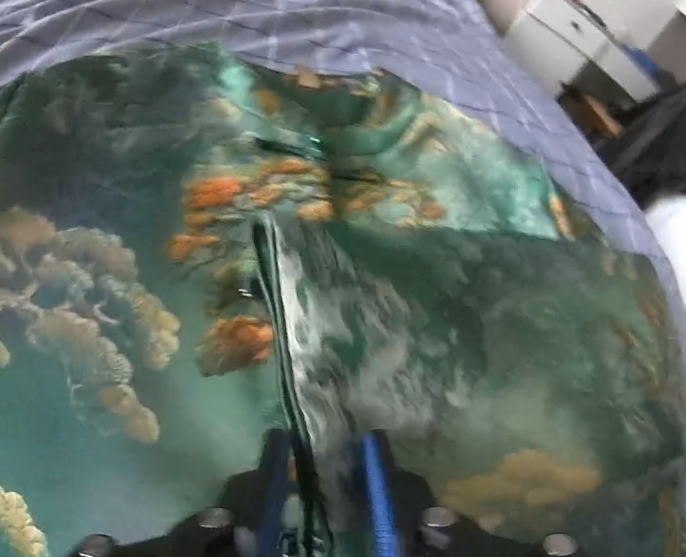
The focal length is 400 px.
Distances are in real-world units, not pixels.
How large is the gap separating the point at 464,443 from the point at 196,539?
0.363 feet

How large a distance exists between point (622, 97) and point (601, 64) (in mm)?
326

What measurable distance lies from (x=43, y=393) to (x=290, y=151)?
0.158 metres

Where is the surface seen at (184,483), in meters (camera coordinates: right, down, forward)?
(-0.048, 0.060, 0.102)

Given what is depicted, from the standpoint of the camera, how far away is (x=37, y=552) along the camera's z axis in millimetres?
71

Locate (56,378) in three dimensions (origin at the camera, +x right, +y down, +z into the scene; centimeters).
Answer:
(-9.3, 2.8, 10.2)

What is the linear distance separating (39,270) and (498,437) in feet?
0.633

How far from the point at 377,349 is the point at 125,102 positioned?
179 millimetres

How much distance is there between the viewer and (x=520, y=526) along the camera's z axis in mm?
123

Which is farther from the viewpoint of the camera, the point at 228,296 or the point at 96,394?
the point at 228,296

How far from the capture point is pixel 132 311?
0.422 ft

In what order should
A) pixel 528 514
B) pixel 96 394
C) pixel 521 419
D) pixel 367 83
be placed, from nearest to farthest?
pixel 96 394 → pixel 528 514 → pixel 521 419 → pixel 367 83

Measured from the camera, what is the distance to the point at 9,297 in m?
0.109

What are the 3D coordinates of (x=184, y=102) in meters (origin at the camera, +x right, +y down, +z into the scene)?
(-0.084, -0.100, 0.192)

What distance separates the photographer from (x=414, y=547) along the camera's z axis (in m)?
0.066

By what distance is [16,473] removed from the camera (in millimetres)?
80

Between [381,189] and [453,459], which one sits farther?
[381,189]

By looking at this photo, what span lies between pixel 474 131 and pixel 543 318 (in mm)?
165

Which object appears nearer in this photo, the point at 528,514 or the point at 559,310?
the point at 528,514

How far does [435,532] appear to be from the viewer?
68 mm

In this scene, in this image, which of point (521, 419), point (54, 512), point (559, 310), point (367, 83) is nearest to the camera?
point (54, 512)

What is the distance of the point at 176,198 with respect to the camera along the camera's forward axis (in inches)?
6.41

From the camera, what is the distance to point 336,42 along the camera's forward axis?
1.233 feet
